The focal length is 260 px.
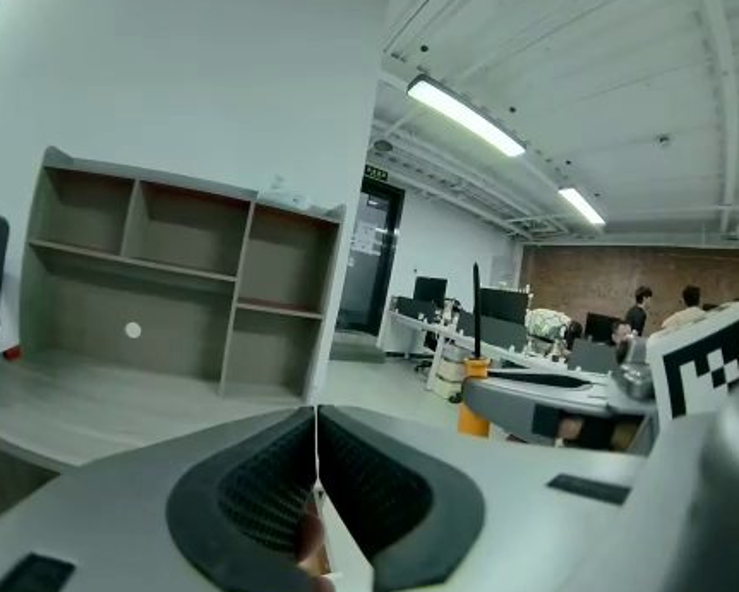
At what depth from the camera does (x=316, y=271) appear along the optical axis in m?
0.822

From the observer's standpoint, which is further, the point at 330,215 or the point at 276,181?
the point at 330,215

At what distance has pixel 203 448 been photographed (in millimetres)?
65

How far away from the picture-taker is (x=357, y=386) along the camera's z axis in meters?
2.746

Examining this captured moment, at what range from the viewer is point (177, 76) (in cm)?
51.0

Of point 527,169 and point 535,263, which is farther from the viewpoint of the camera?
point 535,263

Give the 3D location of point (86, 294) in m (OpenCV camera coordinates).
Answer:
(-0.823, 0.009, 0.486)

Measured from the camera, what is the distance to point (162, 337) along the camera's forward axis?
620mm

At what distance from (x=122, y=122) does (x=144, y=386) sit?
80.7cm

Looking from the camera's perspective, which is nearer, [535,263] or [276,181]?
[276,181]

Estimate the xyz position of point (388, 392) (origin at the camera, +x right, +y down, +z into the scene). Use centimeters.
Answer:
(22.6, 104.4, 280.1)

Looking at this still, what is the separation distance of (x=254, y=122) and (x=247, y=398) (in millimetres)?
852

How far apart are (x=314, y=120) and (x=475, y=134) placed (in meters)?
2.485

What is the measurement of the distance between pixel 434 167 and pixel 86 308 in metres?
3.926

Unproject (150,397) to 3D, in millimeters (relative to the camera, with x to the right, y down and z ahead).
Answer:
(-535, 271, 484)

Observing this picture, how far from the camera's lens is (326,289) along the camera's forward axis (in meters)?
0.749

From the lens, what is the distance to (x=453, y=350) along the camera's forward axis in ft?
9.668

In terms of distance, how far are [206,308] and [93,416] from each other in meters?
0.427

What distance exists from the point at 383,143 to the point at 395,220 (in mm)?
1655

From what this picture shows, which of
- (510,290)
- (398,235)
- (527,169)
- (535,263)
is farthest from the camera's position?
(535,263)

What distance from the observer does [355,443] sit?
0.283 feet

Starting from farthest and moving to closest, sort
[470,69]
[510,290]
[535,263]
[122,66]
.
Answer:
[535,263] → [510,290] → [470,69] → [122,66]

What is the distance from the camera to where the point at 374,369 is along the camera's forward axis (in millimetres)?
3421
